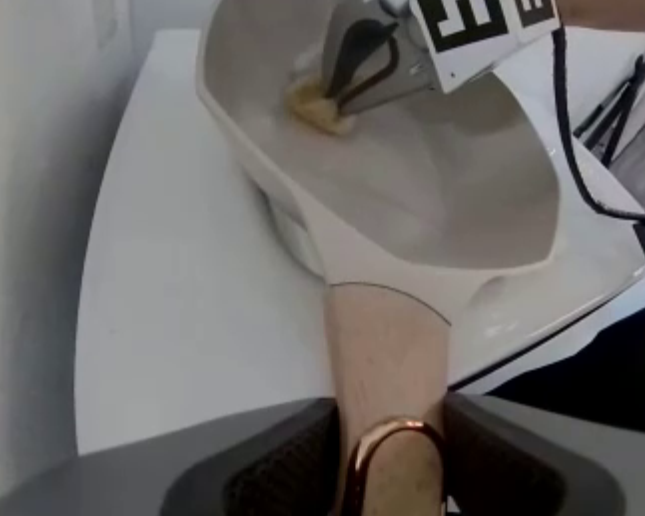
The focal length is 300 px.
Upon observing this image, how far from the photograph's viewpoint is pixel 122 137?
0.204m

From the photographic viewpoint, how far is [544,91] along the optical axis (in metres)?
0.488

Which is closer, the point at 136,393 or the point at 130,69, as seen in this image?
the point at 136,393

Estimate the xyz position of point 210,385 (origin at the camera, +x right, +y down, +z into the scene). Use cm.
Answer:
(-5.6, 6.1, 14.3)

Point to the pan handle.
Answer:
[382,355]

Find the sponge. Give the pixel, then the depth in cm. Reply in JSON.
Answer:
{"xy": [310, 107], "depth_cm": 25.7}

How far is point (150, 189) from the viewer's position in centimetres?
18.8

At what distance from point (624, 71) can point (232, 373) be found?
931 mm

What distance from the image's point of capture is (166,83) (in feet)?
0.802

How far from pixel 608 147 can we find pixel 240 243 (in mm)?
943

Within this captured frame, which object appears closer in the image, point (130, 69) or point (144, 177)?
point (144, 177)

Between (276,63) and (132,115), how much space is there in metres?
0.131

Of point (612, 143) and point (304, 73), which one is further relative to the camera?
point (612, 143)

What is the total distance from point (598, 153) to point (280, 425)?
38.32 inches

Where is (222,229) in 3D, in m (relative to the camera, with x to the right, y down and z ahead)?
(-0.061, -0.017, 0.184)

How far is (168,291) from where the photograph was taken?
160 millimetres

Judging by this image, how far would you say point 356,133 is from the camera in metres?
0.280

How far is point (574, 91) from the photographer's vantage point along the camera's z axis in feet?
1.577

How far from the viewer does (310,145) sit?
0.263 metres
